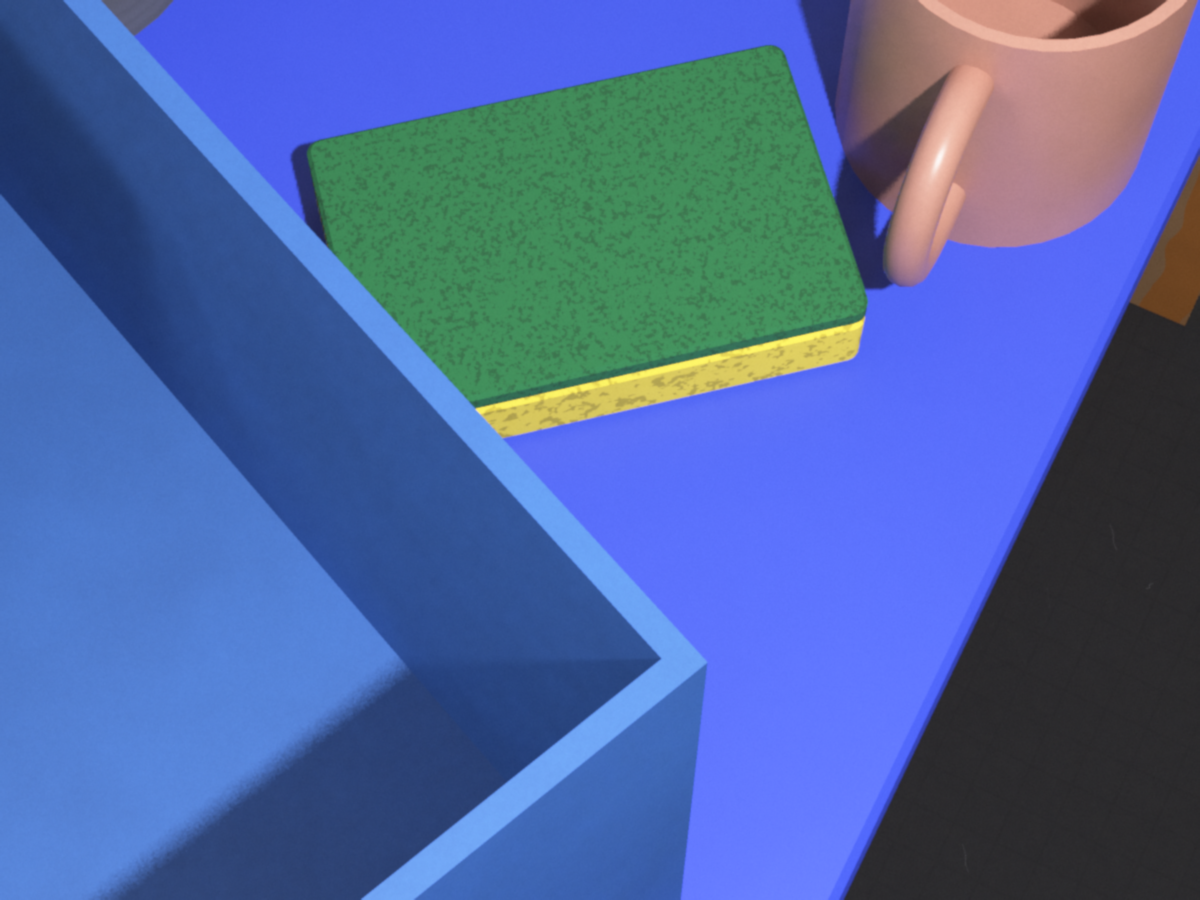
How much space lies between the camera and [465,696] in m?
0.51

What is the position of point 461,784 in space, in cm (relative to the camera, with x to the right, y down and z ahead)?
(-2.9, 7.1, 53.0)

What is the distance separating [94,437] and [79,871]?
0.331 feet

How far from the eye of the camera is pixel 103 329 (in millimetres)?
577

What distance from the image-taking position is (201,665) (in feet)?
1.78

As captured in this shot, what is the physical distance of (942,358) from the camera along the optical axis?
0.58 meters

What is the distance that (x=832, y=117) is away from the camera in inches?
23.82

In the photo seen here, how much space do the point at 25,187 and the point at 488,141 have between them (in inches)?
4.13

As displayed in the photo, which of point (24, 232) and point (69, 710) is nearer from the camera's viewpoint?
point (69, 710)

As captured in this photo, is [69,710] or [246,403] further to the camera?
[69,710]

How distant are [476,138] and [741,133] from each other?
6.1cm

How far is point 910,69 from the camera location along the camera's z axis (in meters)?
0.54

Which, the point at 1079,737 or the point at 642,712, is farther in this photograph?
the point at 1079,737

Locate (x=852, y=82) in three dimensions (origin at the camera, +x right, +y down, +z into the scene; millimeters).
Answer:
(58, -85, 576)

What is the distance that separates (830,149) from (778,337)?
6.8 centimetres

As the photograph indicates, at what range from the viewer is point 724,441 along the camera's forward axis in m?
0.57

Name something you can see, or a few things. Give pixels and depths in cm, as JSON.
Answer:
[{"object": "mug", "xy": [1013, 106], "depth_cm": 53.6}]

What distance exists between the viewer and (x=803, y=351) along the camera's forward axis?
56.4cm
